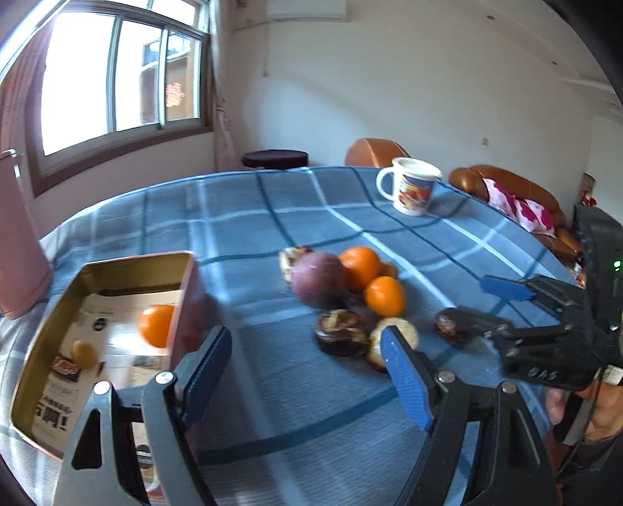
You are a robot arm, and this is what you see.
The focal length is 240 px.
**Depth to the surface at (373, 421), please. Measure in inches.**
5.0 in.

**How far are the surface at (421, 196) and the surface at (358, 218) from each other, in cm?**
That's roughly 14.1 cm.

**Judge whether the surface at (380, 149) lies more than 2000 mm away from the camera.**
no

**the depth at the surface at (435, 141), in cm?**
About 200.8 cm.

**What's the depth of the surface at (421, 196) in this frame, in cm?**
Maybe 39.6 cm.

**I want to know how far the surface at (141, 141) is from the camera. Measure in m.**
It's 1.069 m away.

